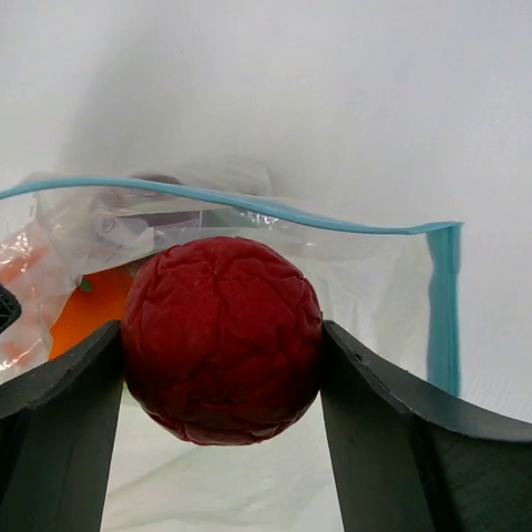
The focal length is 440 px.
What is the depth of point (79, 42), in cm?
33.1
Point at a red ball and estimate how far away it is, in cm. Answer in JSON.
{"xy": [223, 324], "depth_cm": 11.1}
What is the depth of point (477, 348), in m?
0.313
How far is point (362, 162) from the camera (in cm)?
31.7
